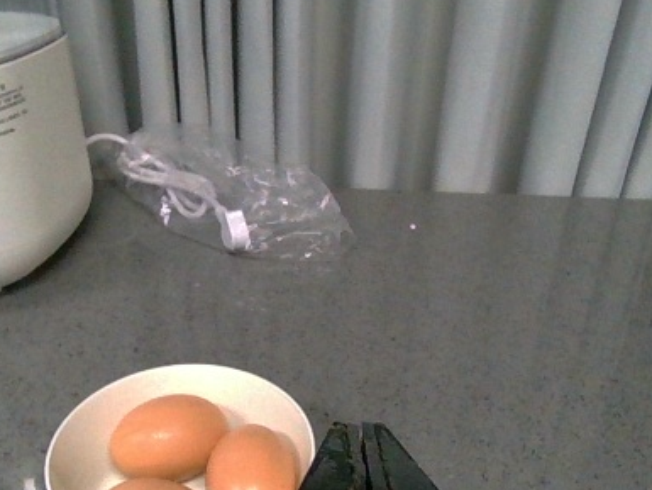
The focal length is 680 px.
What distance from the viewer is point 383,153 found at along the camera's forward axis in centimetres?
70.6

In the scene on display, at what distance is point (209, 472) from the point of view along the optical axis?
300 millimetres

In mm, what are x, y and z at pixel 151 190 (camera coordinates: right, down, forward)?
(-163, -50, 628)

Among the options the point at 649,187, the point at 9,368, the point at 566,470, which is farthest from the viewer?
the point at 649,187

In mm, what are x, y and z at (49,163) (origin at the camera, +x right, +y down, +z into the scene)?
(-200, -59, 481)

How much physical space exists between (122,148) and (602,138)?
18.97 inches

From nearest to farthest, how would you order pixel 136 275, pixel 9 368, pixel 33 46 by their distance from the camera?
pixel 9 368
pixel 33 46
pixel 136 275

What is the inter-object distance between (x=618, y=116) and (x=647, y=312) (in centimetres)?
24.7

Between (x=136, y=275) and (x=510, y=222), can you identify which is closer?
(x=136, y=275)

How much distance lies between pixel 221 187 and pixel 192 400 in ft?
0.930

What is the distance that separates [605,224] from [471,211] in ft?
0.405

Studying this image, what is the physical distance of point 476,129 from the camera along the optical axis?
26.97 inches

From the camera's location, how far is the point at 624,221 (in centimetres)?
66.0

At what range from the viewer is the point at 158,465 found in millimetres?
308

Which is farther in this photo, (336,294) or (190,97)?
(190,97)

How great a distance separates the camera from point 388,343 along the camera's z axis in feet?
1.502

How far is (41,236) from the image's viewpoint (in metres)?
0.481

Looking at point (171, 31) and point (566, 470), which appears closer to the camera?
point (566, 470)

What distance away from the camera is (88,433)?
0.314 meters

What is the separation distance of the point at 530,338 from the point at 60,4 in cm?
49.7

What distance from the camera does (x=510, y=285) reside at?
1.767 feet

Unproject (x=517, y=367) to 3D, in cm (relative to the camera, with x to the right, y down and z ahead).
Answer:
(12.4, 8.0, 44.1)

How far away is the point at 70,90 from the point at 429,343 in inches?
13.02
